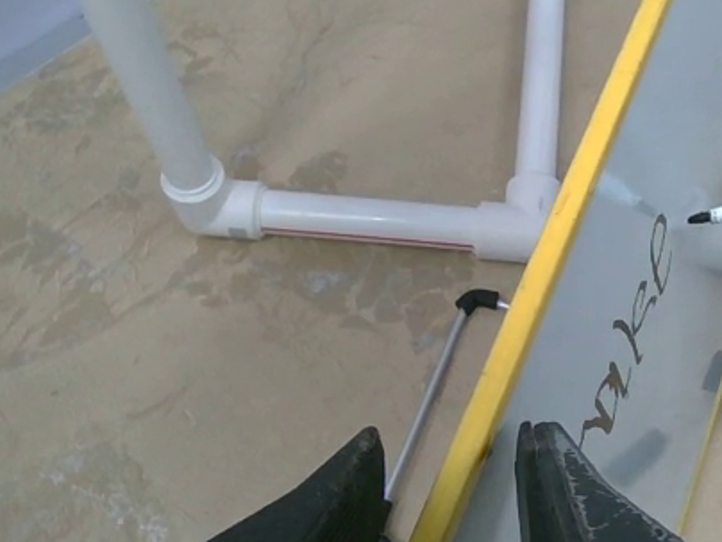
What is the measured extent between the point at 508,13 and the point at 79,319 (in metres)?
0.34

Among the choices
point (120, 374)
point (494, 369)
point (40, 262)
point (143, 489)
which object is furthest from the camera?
point (40, 262)

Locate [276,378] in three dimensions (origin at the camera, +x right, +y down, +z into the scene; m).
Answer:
(-0.045, 0.060, 0.438)

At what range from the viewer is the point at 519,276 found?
1.478 feet

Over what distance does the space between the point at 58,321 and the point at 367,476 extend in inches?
15.03

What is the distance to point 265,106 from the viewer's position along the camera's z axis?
20.52 inches

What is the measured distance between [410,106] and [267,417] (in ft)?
0.73

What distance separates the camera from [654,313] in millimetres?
227

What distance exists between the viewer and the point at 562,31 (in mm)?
508

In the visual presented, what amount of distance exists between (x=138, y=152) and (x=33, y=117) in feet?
0.24

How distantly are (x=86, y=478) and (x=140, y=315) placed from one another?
9.2 centimetres

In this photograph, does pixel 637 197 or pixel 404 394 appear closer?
pixel 637 197

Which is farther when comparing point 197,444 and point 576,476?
point 197,444

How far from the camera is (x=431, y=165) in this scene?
1.614 ft

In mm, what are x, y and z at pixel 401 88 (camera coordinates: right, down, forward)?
(29, -121, 521)

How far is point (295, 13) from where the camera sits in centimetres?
55.5

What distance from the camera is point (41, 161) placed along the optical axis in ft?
1.69

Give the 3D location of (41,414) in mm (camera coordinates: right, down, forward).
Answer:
(-166, 77, 441)

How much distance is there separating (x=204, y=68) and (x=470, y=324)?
25.0 centimetres

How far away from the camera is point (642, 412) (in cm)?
24.1

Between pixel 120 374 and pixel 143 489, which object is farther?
pixel 120 374

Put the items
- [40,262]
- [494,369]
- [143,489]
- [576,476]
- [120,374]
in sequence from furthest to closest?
[40,262], [120,374], [143,489], [494,369], [576,476]

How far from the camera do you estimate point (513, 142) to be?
0.49 meters
